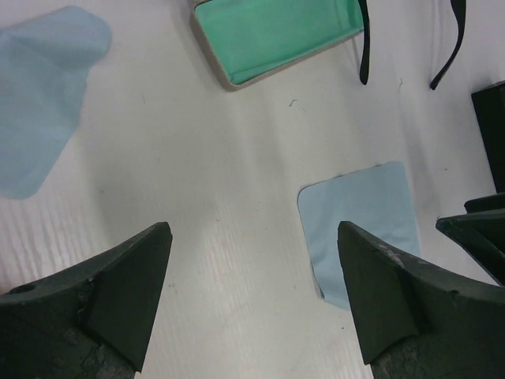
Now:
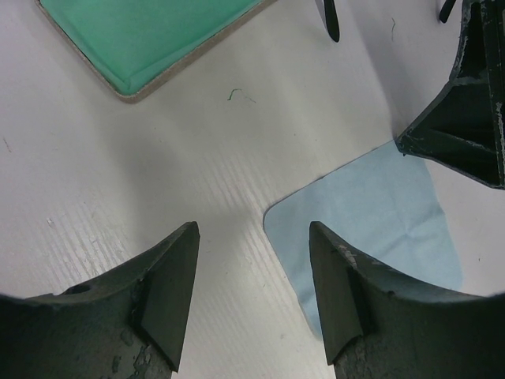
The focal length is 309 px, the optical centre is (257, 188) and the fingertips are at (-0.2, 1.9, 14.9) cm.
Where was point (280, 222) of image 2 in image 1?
[308, 201]
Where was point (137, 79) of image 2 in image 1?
[239, 76]
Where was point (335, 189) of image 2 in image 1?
[349, 187]
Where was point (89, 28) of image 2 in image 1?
[213, 34]
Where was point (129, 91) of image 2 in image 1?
[234, 82]
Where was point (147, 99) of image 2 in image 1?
[239, 91]
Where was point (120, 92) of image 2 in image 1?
[229, 81]
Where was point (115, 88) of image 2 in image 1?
[225, 78]
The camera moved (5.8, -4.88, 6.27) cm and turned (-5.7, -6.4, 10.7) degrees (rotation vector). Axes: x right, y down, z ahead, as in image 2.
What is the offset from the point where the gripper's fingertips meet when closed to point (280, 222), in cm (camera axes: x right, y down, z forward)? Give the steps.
Same point in image 1: (308, 201)
Lens distortion: small
With the camera's turn undone = (308, 201) rotated by (5.7, 6.4, -10.7) degrees = (343, 157)
Parallax in y = 157 - 222 = -65 px
Pixels from centre = 157 - 188 = -31 px
Depth = (focal length * move down - pixels from centre * move ahead) / parallax = (309 * (-4.88) - (-31) * 6.27) / (-65) = (-1507.92 - (-194.37)) / (-65) = -1313.55 / (-65) = 20.2 cm
Right of the camera = (x - centre x) * depth / focal length = (280 - 257) * 20.2 / 309 = 1.5 cm
Down from the camera = (y - centre y) * depth / focal length = (222 - 188) * 20.2 / 309 = 2.2 cm
From the fingertips = (right, down, depth) - fingertips = (1.5, 2.2, 20.2) - (-0.2, 1.9, 14.9) = (1.7, 0.3, 5.3) cm
Between the fingers? no
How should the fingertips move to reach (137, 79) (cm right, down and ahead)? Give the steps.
Same point in image 1: (239, 76)
Lens distortion: small
With the camera's turn undone = (239, 76) rotated by (5.7, 6.4, -10.7) degrees = (249, 43)
Parallax in x = 249 - 137 = 112 px
Pixels from centre = 249 - 257 = -8 px
Depth = (focal length * move right - pixels from centre * move ahead) / parallax = (309 * 5.8 - (-8) * 6.27) / 112 = (1792.2 - (-50.16)) / 112 = 1842.36 / 112 = 16.4 cm
Right of the camera = (x - centre x) * depth / focal length = (137 - 257) * 16.4 / 309 = -6.4 cm
Down from the camera = (y - centre y) * depth / focal length = (79 - 188) * 16.4 / 309 = -5.8 cm
From the fingertips = (right, down, depth) - fingertips = (-6.4, -5.8, 16.4) - (-0.2, 1.9, 14.9) = (-6.2, -7.7, 1.5) cm
Between the fingers? no
